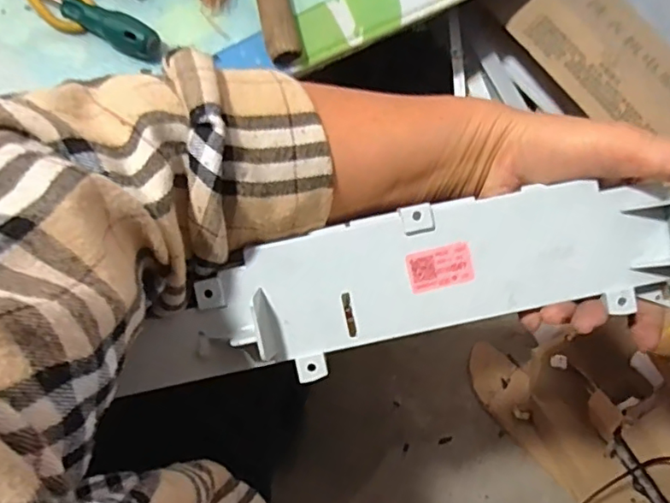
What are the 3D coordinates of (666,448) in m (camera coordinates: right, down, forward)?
(0.337, 0.200, 0.551)

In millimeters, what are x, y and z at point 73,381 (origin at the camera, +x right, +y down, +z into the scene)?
(-74, 37, 166)

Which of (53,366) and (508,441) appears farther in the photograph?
(508,441)

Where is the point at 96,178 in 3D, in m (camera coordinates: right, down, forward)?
(-0.083, -0.026, 0.207)

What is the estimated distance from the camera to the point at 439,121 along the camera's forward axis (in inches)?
11.40

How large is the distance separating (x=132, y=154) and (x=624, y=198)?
0.231 meters

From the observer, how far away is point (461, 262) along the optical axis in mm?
281

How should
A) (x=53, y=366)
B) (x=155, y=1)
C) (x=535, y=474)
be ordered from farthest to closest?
(x=535, y=474)
(x=155, y=1)
(x=53, y=366)

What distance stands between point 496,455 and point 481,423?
4.3 centimetres

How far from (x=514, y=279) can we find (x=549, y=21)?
456mm

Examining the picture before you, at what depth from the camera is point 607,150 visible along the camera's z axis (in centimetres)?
26.3

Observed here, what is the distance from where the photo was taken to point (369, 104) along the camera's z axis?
284 mm

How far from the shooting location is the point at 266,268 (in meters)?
0.283

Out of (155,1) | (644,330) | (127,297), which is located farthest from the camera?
(155,1)

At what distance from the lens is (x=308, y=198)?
0.275 meters

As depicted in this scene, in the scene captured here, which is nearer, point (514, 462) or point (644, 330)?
point (644, 330)

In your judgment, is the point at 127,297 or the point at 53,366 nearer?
the point at 53,366

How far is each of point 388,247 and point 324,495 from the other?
49.1 cm

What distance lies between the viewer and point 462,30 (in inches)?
27.31

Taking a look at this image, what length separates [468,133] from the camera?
0.293 metres

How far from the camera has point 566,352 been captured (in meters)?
0.696

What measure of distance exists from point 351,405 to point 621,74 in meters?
0.491

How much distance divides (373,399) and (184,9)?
482 mm
